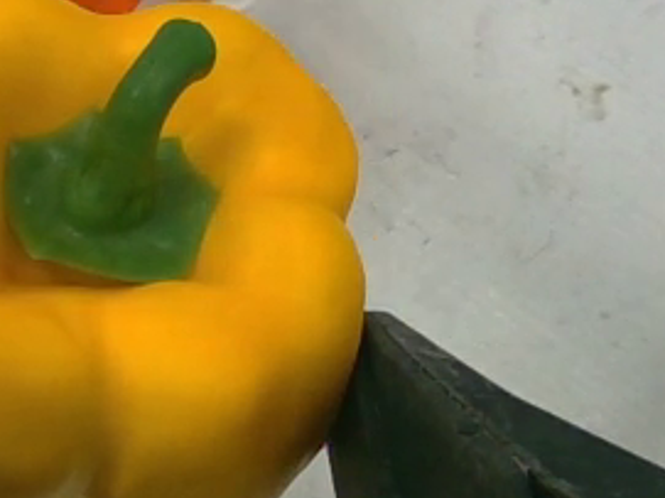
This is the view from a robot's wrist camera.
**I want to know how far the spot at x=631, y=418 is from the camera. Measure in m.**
roughly 0.378 meters

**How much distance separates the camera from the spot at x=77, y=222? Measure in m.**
roughly 0.126 meters

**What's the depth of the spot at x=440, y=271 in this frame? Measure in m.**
roughly 0.402 meters

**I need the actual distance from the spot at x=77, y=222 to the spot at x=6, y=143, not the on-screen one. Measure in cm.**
roughly 1.4 centimeters

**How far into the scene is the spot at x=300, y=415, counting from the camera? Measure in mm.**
roughly 127 millimeters

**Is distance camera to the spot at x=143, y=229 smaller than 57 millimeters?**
no

